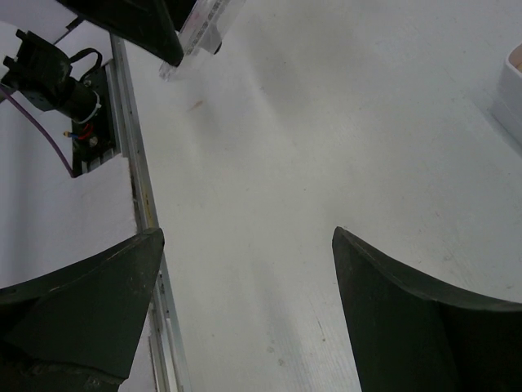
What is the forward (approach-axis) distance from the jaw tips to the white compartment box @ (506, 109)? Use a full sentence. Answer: Looking down the gripper's axis, the fingertips are behind the white compartment box @ (506, 109) by 150 millimetres.
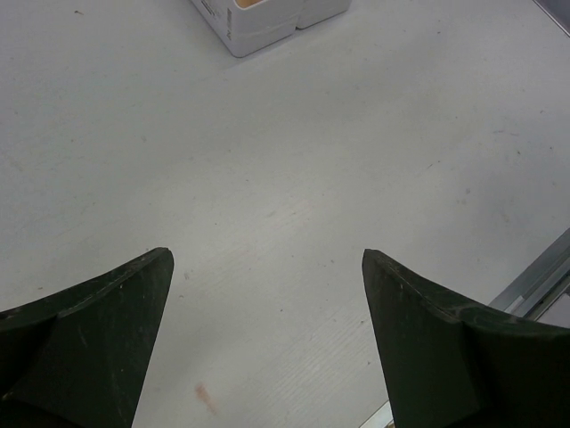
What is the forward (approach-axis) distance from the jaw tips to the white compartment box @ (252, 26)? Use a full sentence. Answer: Looking down the gripper's axis, the fingertips are behind the white compartment box @ (252, 26) by 314 millimetres.
